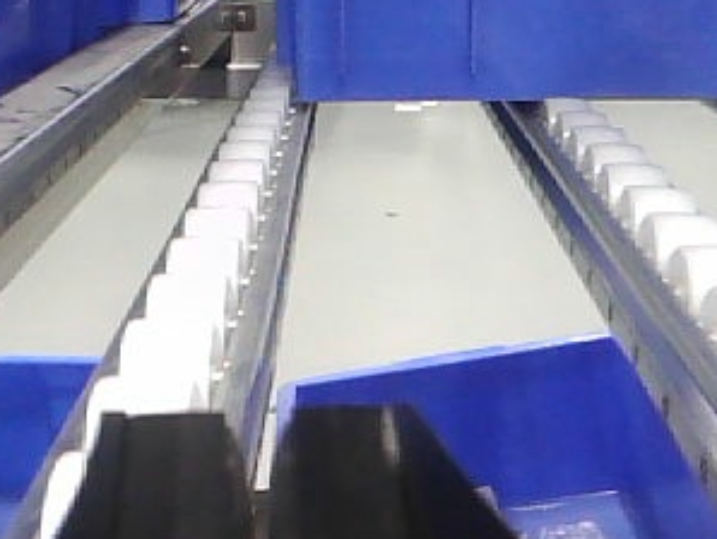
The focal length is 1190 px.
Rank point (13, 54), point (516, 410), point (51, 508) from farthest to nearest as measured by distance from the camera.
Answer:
point (516, 410) > point (13, 54) > point (51, 508)

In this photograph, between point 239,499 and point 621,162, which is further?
point 621,162

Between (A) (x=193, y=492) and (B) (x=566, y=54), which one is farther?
(B) (x=566, y=54)

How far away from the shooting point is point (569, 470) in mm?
983

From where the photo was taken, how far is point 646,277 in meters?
0.40

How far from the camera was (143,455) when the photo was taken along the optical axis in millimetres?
103

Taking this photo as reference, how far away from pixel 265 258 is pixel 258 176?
75mm

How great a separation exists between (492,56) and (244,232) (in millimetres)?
267

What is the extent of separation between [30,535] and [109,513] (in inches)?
5.34

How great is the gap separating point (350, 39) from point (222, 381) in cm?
34.7

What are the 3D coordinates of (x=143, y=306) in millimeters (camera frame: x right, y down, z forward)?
(-58, 10, 318)

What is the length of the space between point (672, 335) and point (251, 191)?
156 mm

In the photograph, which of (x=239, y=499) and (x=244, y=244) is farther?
(x=244, y=244)

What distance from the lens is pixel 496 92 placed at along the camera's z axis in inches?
24.42

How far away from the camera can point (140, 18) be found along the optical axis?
829 mm

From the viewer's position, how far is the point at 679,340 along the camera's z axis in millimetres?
357

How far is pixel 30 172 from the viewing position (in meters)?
0.41

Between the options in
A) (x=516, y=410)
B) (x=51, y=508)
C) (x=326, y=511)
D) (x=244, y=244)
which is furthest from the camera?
(x=516, y=410)

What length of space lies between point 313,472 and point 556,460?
91.1 centimetres

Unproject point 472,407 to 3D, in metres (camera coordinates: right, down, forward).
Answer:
(0.090, 0.110, 0.977)

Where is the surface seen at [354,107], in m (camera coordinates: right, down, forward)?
(-0.002, -0.090, 0.654)

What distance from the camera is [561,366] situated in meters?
0.97

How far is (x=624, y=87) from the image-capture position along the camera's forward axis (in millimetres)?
614
